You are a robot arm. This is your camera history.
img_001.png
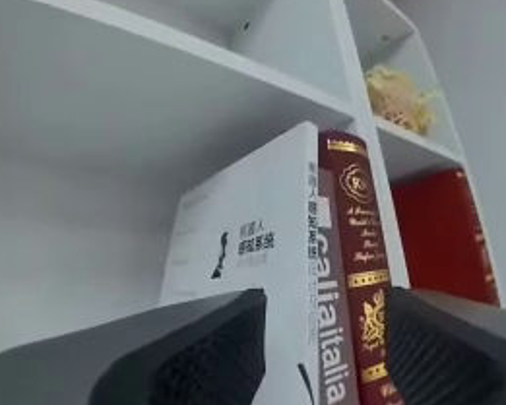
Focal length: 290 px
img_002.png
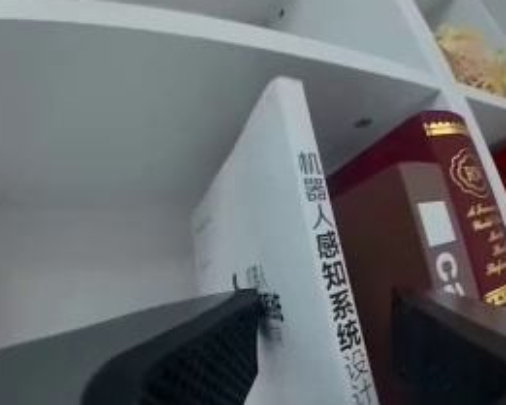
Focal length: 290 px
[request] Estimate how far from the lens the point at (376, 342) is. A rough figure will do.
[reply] 13cm.
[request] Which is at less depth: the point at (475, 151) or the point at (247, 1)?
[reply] The point at (475, 151).
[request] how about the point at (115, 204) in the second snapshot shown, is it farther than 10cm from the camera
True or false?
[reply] True.
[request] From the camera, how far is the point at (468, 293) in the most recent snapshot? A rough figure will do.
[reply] 11cm.
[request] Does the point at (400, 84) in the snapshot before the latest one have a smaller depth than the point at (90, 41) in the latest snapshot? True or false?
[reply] False.
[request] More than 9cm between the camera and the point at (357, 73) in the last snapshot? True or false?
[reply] True.
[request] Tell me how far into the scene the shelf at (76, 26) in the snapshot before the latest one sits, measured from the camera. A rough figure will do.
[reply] 14cm.
